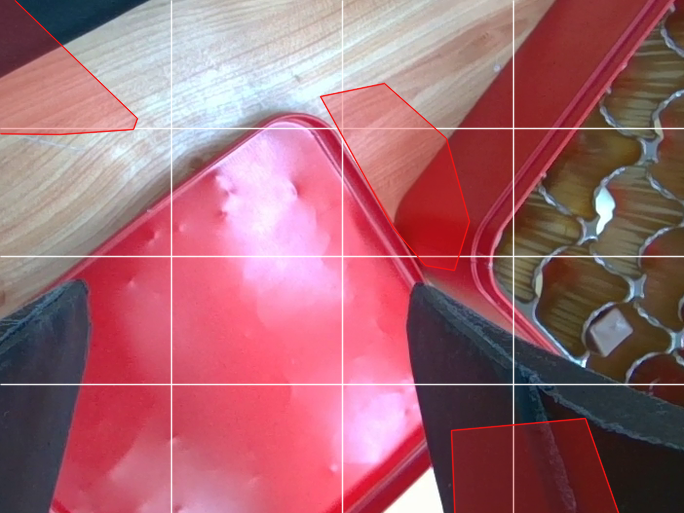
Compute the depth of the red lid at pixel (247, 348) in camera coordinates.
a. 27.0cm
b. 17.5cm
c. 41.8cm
a.
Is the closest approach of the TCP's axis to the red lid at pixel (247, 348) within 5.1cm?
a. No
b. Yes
a.
